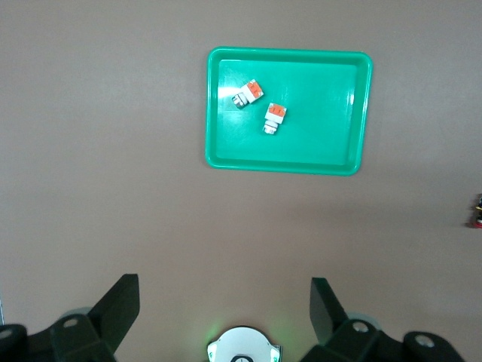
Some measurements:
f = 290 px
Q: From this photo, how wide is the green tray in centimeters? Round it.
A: 34 cm
